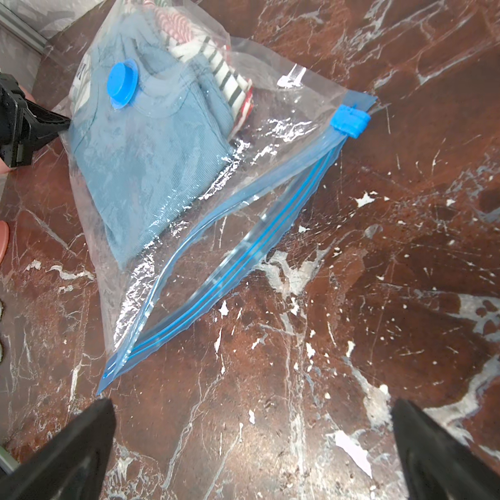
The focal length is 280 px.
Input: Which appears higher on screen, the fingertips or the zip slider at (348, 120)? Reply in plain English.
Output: In the picture, the zip slider at (348, 120) appears higher than the fingertips.
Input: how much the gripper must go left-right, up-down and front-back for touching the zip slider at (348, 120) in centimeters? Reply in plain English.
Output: Seen from the gripper's frame, the fingertips reach the zip slider at (348, 120) by moving 6.9 centimeters to the right, 7.6 centimeters up and 15.6 centimeters forward.
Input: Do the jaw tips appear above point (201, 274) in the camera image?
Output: No.
